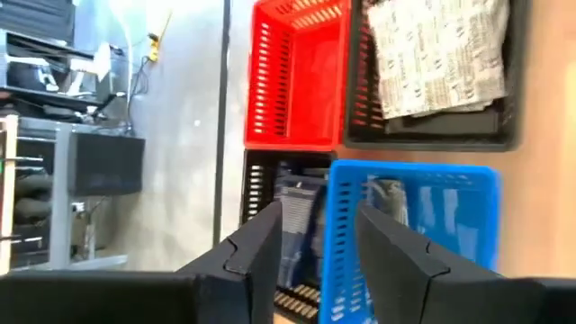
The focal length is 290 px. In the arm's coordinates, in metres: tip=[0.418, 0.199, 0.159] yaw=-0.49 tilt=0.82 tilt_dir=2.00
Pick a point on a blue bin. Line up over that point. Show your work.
Blue bin: at (414, 216)
Where the gripper would land: (435, 206)
Error right in the picture ≈ -0.017 m
Error up in the picture ≈ -0.009 m
Picture right, in the arm's axes = (cos(yaw), sin(yaw)) = (cos(-0.49), sin(-0.49)) = (0.882, -0.471)
Picture up, in the arm's axes = (-sin(yaw), cos(yaw)) = (0.471, 0.882)
Move = error right × picture right + error up × picture up = -0.017 × (0.882, -0.471) + (-0.009) × (0.471, 0.882) = (-0.019, 0.000) m
Goal = tip + move = (0.418, 0.199) + (-0.019, 0.000) = (0.399, 0.199) m
Length of the move = √((-0.019)² + 0.000²) = 0.019 m
Already lined up (within 0.02 m)? 0.019 < 0.02, so yes
